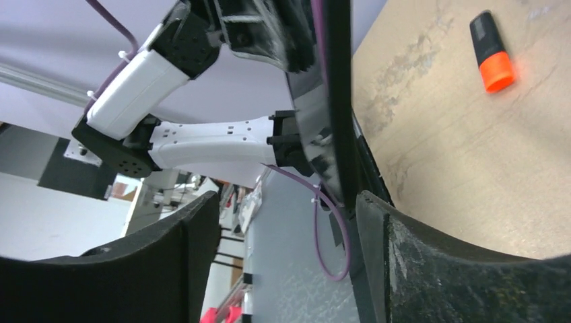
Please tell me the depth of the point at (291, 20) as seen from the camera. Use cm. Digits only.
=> 14.5
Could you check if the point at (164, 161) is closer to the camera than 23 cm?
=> no
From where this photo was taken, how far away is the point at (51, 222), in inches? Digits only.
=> 101.3
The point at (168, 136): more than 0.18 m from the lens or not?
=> yes
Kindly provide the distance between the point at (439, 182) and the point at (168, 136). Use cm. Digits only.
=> 38.2
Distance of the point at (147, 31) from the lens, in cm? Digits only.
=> 60.6
